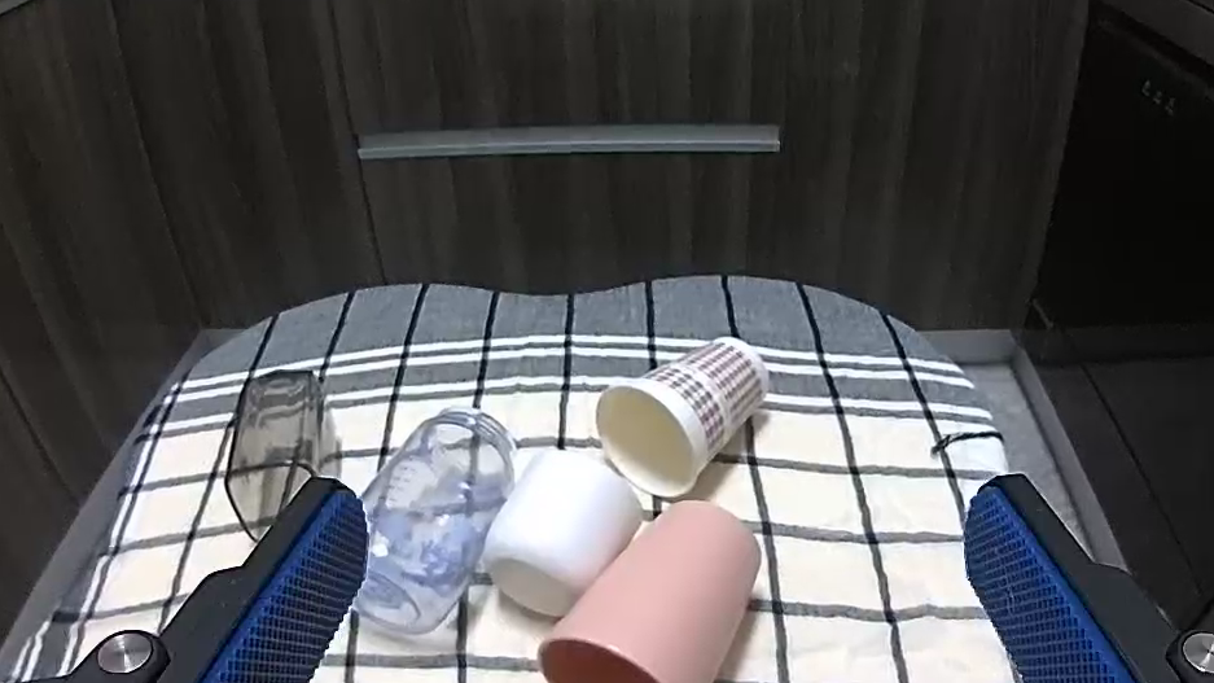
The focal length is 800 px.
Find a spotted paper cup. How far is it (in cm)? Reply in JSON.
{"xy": [683, 412], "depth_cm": 43.1}
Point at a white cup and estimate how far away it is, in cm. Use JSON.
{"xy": [560, 532], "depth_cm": 36.6}
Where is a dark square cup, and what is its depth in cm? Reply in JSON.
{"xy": [279, 441], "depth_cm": 41.1}
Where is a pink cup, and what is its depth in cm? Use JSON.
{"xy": [654, 620], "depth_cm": 31.1}
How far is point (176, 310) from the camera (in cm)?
118.4
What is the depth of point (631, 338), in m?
0.589
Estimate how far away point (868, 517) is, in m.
0.437
